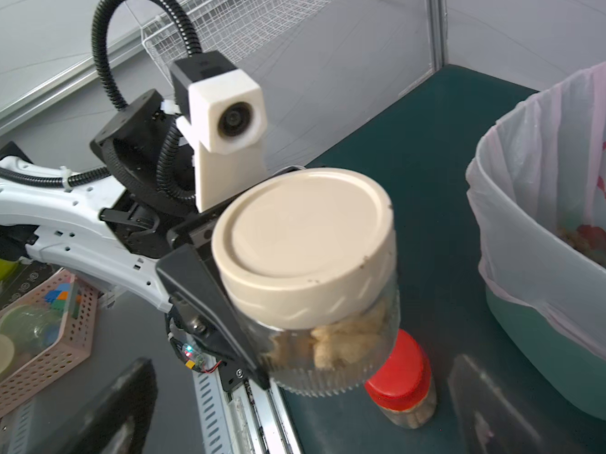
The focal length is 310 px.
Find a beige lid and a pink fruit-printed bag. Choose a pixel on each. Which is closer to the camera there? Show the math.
Beige lid: at (303, 244), depth ≈ 12.3 cm
Pink fruit-printed bag: at (600, 163), depth ≈ 31.8 cm
Comparison: 12.3 < 31.8
Answer: beige lid
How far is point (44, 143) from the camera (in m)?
0.590
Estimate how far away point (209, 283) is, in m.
0.156
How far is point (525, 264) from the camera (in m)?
0.227
